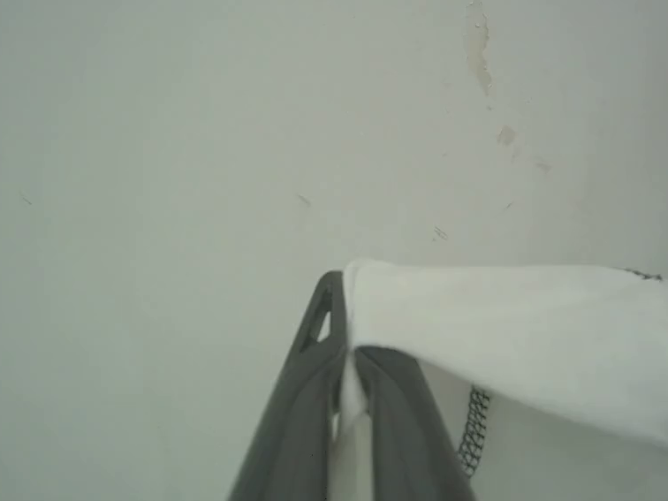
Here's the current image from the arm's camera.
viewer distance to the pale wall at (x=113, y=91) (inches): 12.7
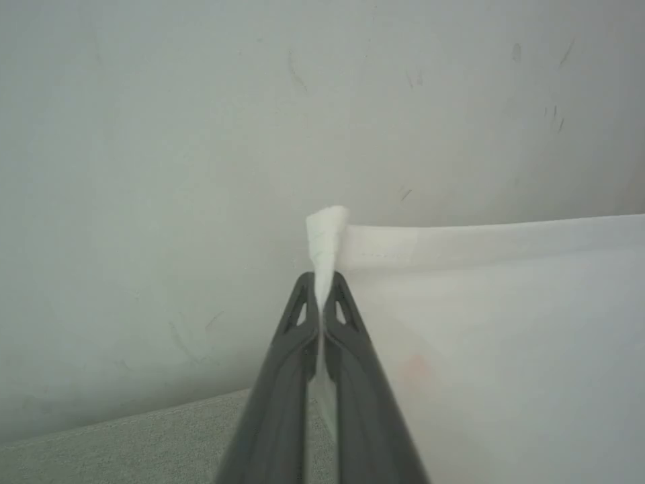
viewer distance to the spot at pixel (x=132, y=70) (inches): 7.4
